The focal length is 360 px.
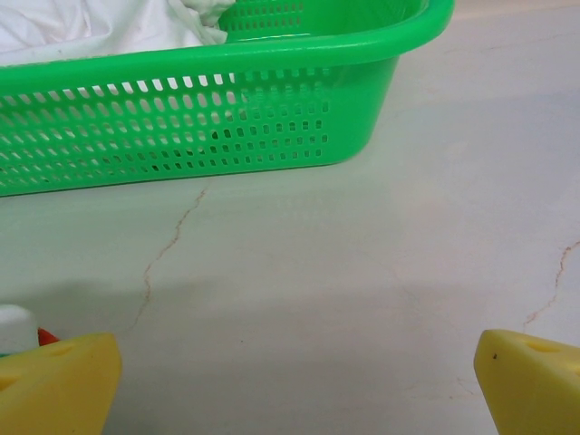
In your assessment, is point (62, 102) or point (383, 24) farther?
point (383, 24)

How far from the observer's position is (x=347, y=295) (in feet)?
0.57

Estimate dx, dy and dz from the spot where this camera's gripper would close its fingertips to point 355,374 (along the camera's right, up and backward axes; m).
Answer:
(0.026, -0.032, -0.057)

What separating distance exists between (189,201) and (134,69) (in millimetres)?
94

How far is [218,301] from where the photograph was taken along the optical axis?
17.8 centimetres

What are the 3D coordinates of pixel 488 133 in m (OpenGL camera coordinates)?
(0.138, 0.058, -0.246)

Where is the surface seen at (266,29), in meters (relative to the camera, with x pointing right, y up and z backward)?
(-0.023, 0.186, -0.352)

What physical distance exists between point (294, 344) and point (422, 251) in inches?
3.26

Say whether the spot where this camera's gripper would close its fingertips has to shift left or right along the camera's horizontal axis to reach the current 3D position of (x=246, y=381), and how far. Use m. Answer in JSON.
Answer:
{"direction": "left", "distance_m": 0.021}

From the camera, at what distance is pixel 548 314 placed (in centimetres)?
16.0

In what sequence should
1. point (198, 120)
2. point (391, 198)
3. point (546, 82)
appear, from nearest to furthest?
point (198, 120) < point (391, 198) < point (546, 82)

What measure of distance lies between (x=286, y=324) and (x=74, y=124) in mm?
146

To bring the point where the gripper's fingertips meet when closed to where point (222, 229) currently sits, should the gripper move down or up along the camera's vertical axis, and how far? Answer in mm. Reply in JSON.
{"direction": "up", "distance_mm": 27}

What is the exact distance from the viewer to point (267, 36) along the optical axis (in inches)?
13.94

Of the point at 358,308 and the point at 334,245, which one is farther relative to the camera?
the point at 334,245

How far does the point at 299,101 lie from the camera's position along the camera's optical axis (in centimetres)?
18.0

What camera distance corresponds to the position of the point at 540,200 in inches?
8.00

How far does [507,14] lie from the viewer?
0.37 m

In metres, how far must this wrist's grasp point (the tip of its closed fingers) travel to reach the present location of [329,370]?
0.07

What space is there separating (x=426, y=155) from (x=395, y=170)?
2.6 centimetres

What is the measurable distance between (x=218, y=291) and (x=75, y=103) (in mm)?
113

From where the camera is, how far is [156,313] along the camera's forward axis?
17.7 cm

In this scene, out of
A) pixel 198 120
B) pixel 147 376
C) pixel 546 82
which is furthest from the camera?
pixel 546 82

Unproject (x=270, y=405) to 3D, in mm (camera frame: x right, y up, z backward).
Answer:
(-8, -77, -145)

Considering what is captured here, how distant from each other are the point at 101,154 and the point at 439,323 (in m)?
0.20

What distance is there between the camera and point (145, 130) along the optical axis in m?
0.19

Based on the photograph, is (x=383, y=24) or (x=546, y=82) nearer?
(x=383, y=24)
